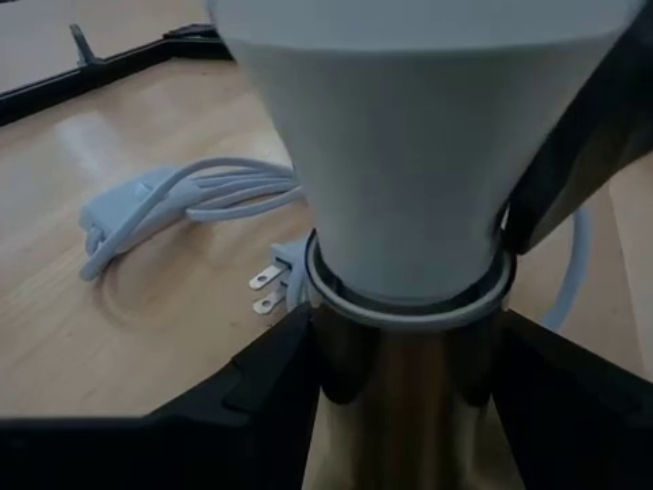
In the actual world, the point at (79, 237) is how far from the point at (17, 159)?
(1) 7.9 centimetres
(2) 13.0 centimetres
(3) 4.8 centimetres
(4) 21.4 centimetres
2
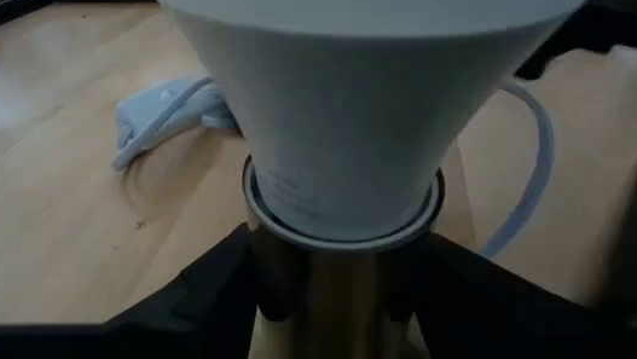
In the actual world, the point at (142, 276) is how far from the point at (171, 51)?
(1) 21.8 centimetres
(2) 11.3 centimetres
1
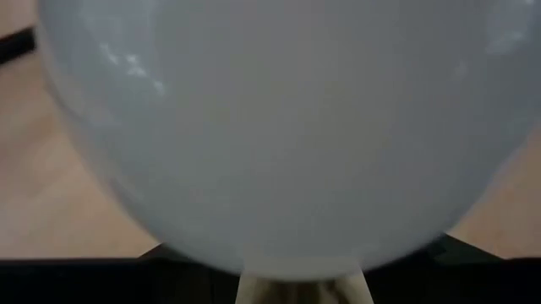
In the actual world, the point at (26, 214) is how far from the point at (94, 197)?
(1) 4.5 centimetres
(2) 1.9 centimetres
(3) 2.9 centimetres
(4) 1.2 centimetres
1
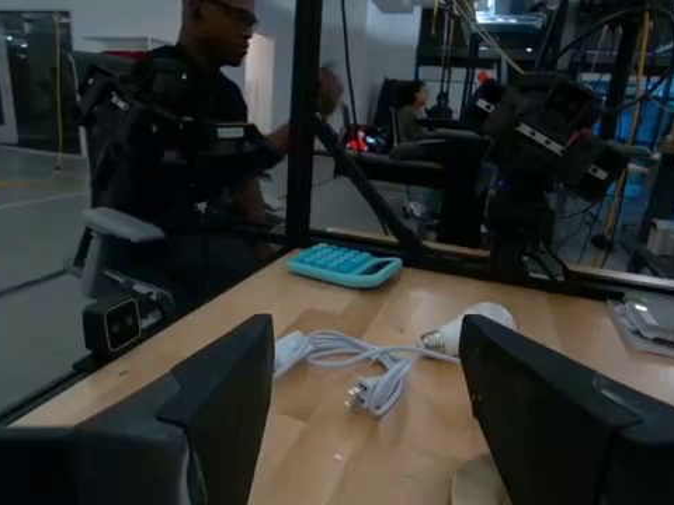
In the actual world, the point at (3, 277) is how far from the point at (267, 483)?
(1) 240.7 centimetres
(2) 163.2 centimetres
1
